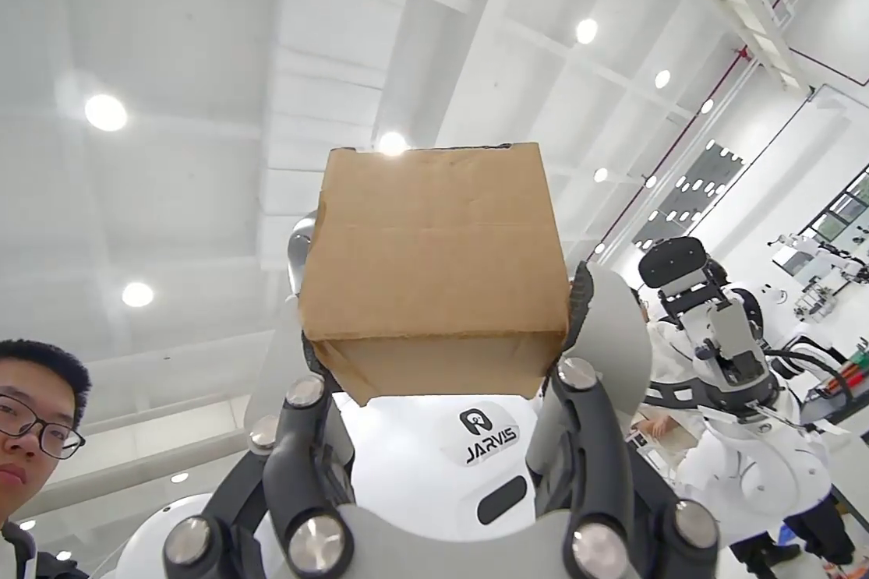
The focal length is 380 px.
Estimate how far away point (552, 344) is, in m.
0.103
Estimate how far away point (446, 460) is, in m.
0.351
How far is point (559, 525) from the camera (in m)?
0.062
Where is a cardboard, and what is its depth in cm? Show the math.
Location: (435, 283)
Opposite edges: (303, 278), (565, 270)
Size in pixels = √((565 − 303)² + (278 − 270)²) = 262 px
True size ≈ 7.3 cm
Distance = focal length × true size ÷ size in pixels = 380 × 7.3 ÷ 262 = 10.6 cm
